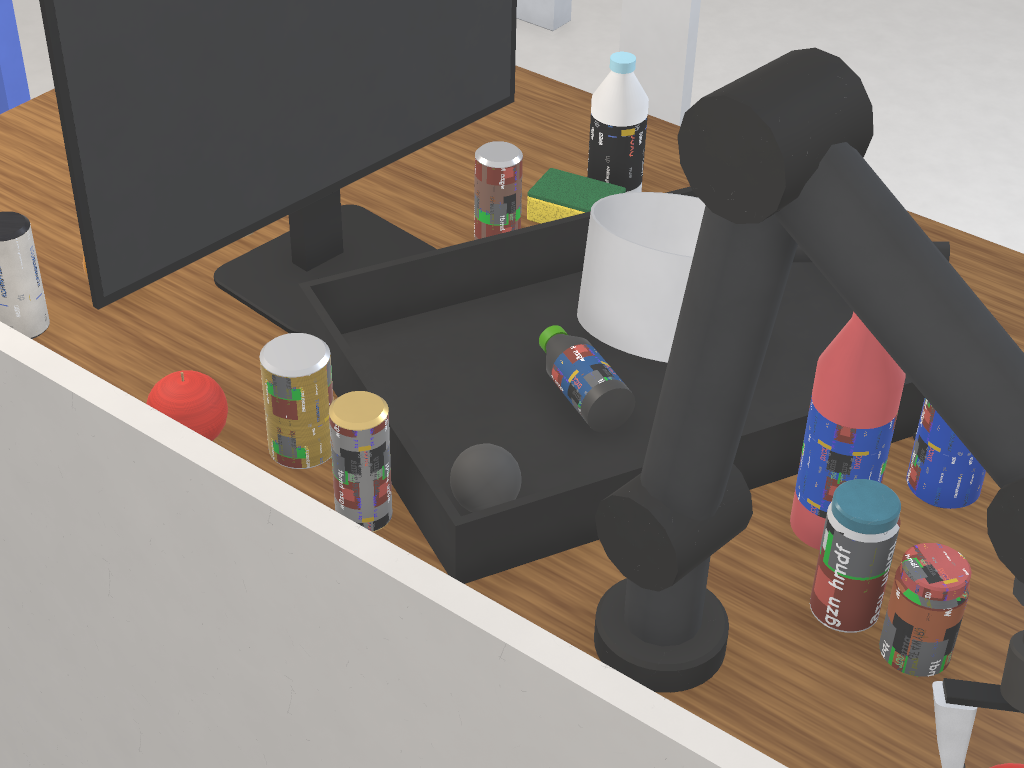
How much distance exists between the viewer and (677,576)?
125.6 cm

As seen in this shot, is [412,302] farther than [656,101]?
No

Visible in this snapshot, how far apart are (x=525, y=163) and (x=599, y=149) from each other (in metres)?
0.137

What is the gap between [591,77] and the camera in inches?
154.54

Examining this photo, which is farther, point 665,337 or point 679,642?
point 665,337

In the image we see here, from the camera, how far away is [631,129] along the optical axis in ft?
6.199

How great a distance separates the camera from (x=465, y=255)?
1.741 metres

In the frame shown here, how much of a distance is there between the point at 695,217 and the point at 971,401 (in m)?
0.759

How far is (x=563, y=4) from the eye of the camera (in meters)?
4.098

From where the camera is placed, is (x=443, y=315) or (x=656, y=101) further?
(x=656, y=101)

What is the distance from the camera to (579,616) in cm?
141.8

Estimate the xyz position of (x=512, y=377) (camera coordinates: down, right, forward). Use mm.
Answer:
(-7, 1, 1676)

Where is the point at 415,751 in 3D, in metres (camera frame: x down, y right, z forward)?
(0.219, -0.057, 0.959)

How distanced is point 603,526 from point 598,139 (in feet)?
2.414

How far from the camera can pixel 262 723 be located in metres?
1.066

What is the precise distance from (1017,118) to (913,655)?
8.990 feet

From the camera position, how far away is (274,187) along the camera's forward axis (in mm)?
1693
